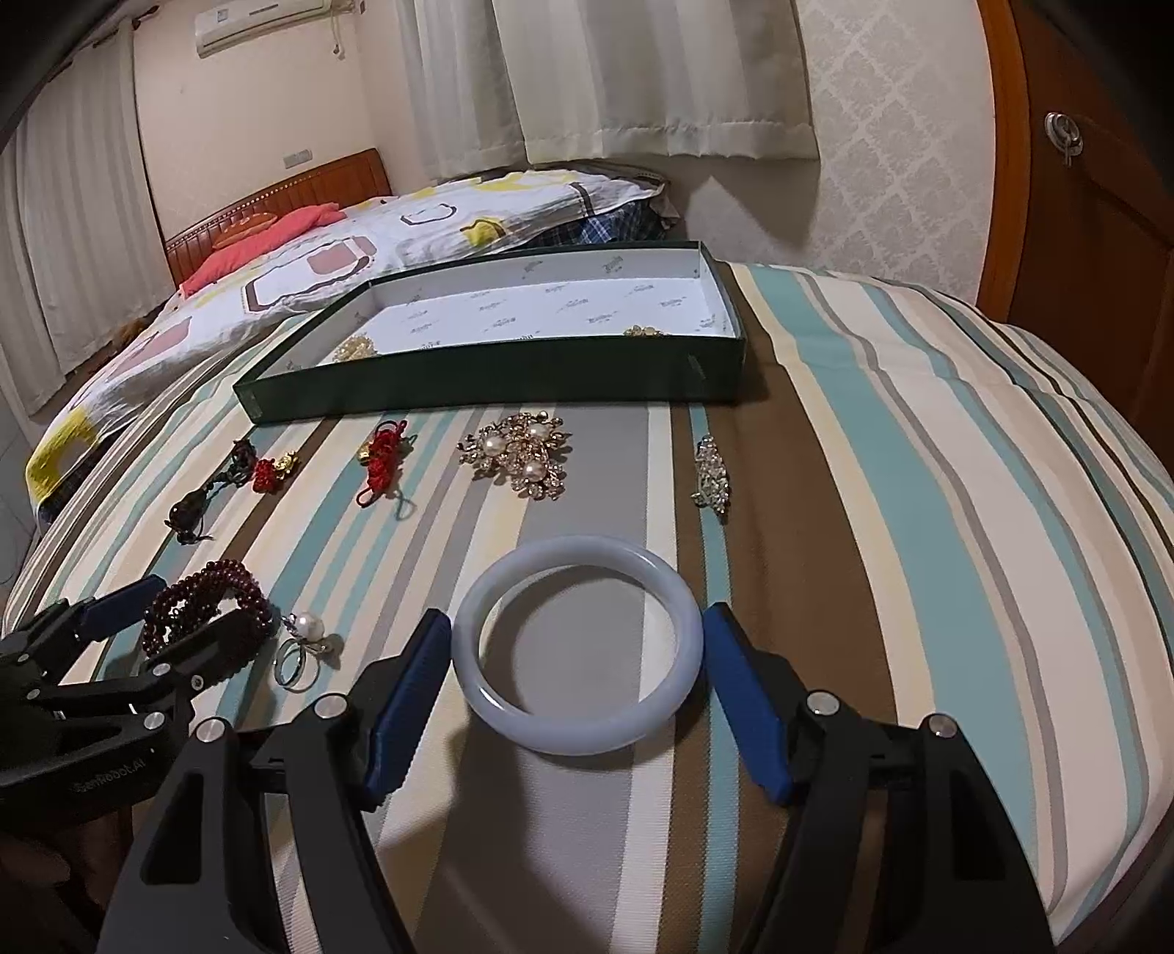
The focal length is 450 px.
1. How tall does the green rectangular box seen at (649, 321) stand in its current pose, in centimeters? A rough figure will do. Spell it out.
four centimetres
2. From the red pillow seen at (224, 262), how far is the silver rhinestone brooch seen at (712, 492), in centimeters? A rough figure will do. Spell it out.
two hundred thirty-seven centimetres
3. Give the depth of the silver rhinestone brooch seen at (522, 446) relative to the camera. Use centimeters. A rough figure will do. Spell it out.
nineteen centimetres
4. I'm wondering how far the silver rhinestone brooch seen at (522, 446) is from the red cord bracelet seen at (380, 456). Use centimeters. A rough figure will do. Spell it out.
seven centimetres
